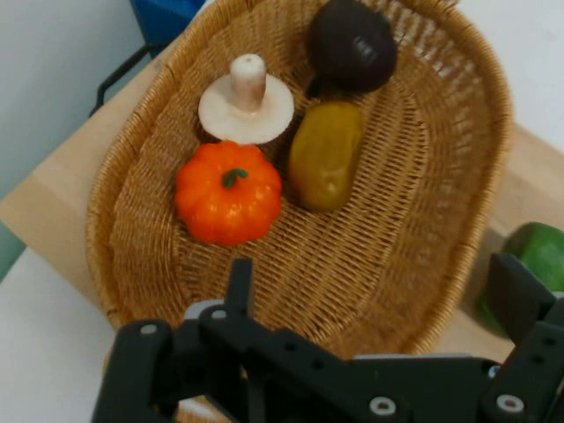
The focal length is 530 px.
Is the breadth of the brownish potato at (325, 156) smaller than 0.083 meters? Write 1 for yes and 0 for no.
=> 1
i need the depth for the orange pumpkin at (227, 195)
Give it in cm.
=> The depth is 39.3 centimeters.
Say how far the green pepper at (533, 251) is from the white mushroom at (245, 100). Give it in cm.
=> roughly 24.1 centimeters
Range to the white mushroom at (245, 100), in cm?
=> Depth: 42.2 centimeters.
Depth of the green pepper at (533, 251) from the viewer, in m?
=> Roughly 0.380 meters.
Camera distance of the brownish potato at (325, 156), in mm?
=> About 409 millimeters.
